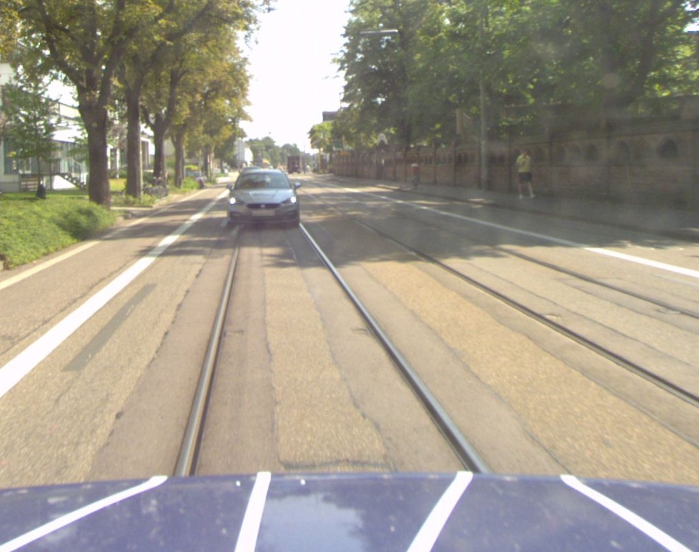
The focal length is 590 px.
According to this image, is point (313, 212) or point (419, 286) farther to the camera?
point (313, 212)

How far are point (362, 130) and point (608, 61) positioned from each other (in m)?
48.1

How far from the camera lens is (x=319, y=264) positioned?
1024 centimetres

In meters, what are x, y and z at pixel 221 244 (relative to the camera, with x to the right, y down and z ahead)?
(-2.80, -0.68, 12.44)

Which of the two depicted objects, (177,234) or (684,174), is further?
(684,174)

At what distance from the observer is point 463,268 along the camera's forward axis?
31.9ft

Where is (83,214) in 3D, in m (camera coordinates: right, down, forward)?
(-7.21, -1.59, 15.06)

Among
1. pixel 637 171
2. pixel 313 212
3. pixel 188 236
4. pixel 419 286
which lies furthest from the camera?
pixel 313 212

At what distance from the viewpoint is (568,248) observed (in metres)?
11.9

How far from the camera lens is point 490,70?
2206 cm

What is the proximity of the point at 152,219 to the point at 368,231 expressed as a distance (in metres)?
7.96

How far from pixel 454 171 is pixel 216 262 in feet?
80.3

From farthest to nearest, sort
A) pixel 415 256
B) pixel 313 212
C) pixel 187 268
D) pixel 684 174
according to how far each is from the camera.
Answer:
pixel 313 212 > pixel 684 174 > pixel 415 256 > pixel 187 268

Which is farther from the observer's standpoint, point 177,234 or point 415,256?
point 177,234

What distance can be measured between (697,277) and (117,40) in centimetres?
1449

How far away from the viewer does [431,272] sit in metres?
9.46

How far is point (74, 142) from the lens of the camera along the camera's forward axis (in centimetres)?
4672

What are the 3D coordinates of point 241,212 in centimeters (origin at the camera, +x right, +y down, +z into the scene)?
(-258, -148, 1353)

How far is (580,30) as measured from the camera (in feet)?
62.5

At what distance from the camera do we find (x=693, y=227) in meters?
14.0

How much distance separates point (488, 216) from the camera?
61.4 ft

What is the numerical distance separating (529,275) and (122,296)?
5738 millimetres

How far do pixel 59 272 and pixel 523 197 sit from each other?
56.6ft
